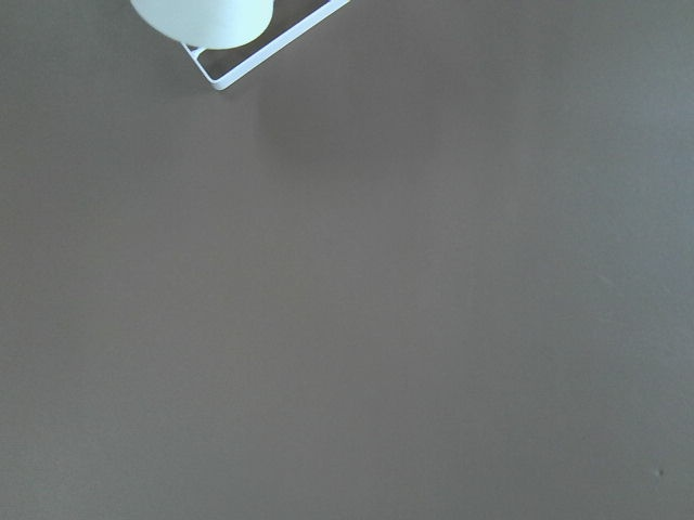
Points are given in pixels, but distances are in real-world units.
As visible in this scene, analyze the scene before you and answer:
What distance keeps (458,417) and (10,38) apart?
41.7 centimetres

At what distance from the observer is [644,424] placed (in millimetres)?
343

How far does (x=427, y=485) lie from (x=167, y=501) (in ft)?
0.577

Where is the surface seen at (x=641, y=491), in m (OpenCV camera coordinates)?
(0.200, 0.156, 0.342)

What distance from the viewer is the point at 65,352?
34.3cm

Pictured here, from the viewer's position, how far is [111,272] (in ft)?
1.133

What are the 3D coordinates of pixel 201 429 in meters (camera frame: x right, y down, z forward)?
(-0.099, 0.113, 0.341)

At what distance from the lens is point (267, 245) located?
1.137 feet

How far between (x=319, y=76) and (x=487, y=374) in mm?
236

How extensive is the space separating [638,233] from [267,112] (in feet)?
0.884

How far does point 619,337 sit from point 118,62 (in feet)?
1.309

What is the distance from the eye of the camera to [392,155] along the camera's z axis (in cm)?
34.9

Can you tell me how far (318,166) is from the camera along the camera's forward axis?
1.144ft

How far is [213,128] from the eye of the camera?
13.74 inches

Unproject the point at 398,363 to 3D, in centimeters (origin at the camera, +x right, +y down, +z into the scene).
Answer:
(3.5, 6.9, 34.4)

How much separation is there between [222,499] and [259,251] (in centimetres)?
16.9

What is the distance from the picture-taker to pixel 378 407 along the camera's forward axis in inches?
13.49

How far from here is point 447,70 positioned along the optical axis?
0.353 meters
